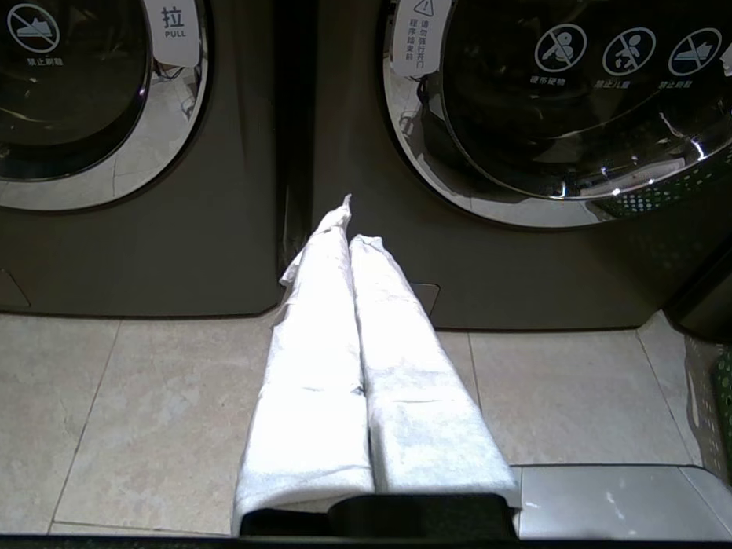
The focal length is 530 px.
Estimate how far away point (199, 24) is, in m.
0.57
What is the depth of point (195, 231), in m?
0.82
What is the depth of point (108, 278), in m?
0.91
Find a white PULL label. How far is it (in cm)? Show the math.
Location: (423, 5)
Edge pixels: (394, 26), (443, 35)
Size in pixels = √((443 − 394)² + (35 − 26)²) = 50 px
True size ≈ 5.5 cm
Distance = focal length × true size / size in pixels = 530 × 5.5 / 50 = 58.3 cm
